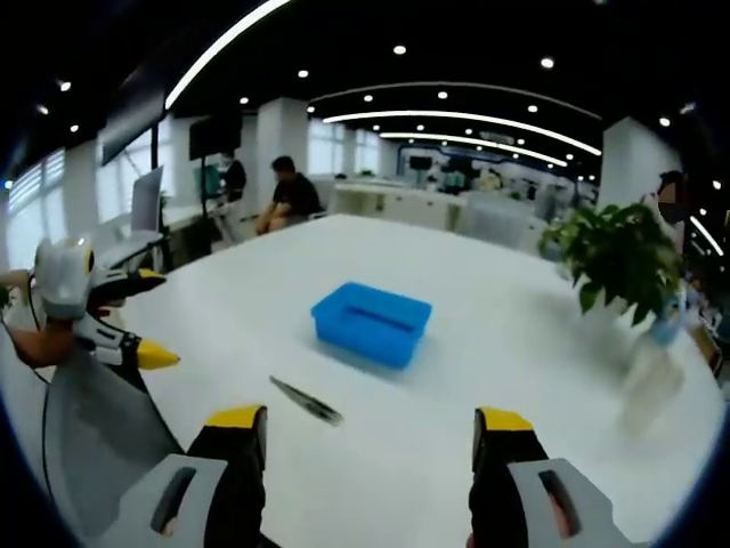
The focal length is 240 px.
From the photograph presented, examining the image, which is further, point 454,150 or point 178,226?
point 454,150

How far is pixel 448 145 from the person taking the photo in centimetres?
448.7

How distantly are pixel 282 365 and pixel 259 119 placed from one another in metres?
4.317

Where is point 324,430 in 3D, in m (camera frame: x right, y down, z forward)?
(-0.052, 0.168, 0.248)

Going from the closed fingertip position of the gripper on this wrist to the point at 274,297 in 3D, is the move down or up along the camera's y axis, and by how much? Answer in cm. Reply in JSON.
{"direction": "up", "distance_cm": 4.4}

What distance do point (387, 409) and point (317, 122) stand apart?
542.6 cm

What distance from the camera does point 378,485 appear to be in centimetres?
18.9

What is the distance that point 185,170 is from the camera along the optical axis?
8.494ft

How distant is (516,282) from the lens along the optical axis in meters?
0.637

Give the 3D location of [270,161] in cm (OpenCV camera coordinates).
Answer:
(-158.3, -207.1, 328.1)

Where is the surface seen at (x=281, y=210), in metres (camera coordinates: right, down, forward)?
(-0.809, -0.728, 2.043)

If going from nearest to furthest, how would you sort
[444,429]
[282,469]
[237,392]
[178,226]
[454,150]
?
[282,469] < [444,429] < [237,392] < [178,226] < [454,150]

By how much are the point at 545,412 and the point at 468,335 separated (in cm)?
21.0

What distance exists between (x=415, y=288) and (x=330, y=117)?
5.202m

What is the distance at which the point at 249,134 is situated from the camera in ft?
10.746

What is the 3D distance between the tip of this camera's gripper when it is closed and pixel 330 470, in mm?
159

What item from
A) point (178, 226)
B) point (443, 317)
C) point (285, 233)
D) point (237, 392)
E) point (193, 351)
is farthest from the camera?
point (178, 226)

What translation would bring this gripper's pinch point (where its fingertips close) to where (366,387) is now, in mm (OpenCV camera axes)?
(-7, 73, 187)

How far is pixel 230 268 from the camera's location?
0.630m

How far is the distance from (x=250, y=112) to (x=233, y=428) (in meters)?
4.828

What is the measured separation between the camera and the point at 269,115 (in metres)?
2.890

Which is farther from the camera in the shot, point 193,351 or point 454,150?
point 454,150

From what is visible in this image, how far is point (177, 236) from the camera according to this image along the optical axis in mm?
1947

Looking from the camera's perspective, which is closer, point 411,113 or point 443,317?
point 443,317

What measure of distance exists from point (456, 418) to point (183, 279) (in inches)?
29.71

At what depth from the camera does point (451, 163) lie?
4551mm

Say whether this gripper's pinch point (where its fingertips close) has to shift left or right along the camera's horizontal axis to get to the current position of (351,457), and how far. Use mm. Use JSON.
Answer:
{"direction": "left", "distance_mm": 23}
